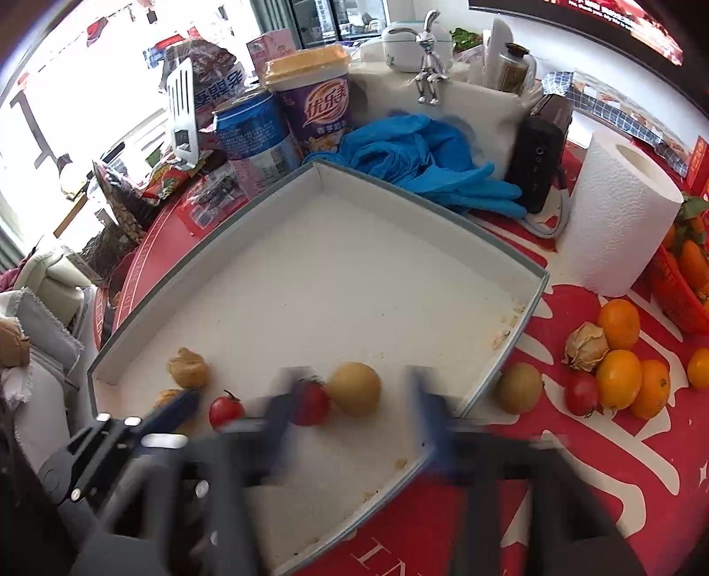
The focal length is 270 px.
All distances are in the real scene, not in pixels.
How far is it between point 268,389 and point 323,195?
17.4 cm

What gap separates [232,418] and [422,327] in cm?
12.0

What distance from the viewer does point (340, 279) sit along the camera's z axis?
0.185 m

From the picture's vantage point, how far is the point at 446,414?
8.0cm

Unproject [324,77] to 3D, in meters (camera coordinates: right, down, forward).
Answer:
(-0.027, -0.185, 0.167)

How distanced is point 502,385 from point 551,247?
0.428 feet

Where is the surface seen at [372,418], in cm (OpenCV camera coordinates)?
(0.8, 6.0, 13.5)

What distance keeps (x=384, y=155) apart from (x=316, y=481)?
0.771 feet

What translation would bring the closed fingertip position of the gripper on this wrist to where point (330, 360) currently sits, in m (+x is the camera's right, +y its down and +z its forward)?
(-0.017, -0.003, 0.027)

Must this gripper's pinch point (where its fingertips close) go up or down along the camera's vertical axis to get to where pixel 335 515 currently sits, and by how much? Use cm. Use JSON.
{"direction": "down", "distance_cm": 7.2}

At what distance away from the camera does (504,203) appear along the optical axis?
18.0cm

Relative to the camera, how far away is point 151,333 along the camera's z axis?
0.602 feet

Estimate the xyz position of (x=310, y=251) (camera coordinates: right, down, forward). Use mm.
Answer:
(-35, -39, 203)

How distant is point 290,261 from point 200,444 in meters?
0.156

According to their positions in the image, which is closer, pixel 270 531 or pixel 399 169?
pixel 270 531

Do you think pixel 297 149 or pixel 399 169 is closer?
pixel 399 169

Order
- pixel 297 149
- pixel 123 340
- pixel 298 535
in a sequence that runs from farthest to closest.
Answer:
pixel 297 149
pixel 123 340
pixel 298 535

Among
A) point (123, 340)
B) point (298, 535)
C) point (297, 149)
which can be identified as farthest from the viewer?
point (297, 149)

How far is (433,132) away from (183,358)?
24.6cm

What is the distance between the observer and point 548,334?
0.462ft

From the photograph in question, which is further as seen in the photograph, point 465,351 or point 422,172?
point 422,172

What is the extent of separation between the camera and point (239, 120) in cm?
16.8

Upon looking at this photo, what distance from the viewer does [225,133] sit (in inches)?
6.91

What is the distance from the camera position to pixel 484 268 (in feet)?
0.528

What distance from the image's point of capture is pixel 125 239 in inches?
15.94

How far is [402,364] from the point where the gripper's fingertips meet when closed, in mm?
30

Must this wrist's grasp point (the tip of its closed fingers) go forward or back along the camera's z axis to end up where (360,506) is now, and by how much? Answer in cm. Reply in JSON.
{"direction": "back", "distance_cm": 1.9}
